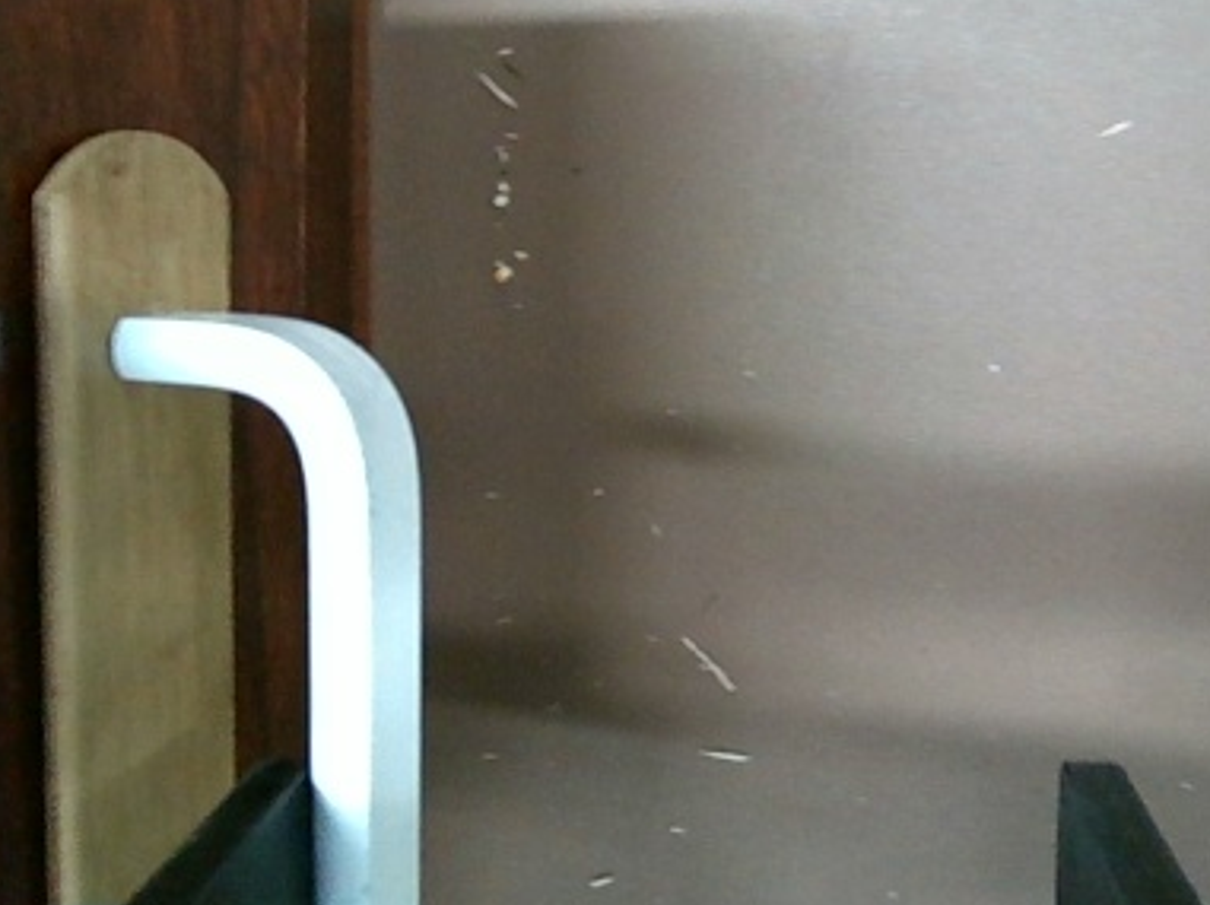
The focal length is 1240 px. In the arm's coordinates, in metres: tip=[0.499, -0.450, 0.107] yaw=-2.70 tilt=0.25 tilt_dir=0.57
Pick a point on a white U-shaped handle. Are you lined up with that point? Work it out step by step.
White U-shaped handle: pixel (303, 369)
Where the gripper would land: (868, 546)
Gap right in the picture ~ -0.041 m
Gap up in the picture ~ 0.061 m
Picture right, in the arm's axes = (cos(yaw), sin(yaw)) = (cos(-2.70), sin(-2.70)) = (-0.904, -0.427)
Picture up, in the arm's axes = (-sin(yaw), cos(yaw)) = (0.427, -0.904)
Move = gap right * picture right + gap up * picture up = -0.041 * (-0.904, -0.427) + 0.061 * (0.427, -0.904) = (0.063, -0.038) m
Goal = tip + move = (0.499, -0.450) + (0.063, -0.038) = (0.562, -0.488) m
Distance to move = sqrt(0.063**2 + (-0.038)**2) = 0.074 m
Lined up (within 0.02 m)? 0.074 >= 0.02, so no
